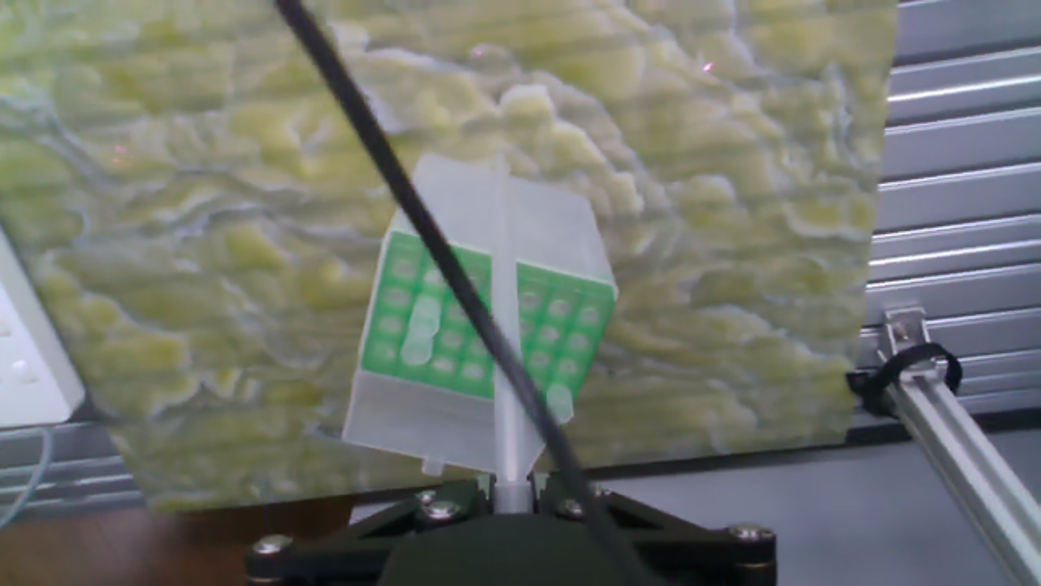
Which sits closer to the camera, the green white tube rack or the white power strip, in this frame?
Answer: green white tube rack
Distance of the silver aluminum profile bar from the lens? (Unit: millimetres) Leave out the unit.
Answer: 434
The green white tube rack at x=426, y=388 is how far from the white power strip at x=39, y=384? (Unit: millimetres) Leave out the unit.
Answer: 312
